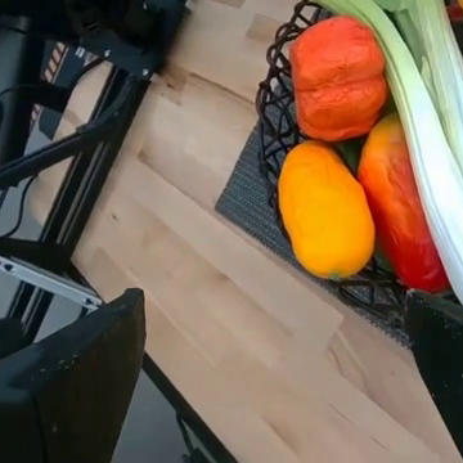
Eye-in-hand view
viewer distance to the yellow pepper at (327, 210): 10 inches.
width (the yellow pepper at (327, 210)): 2 inches.
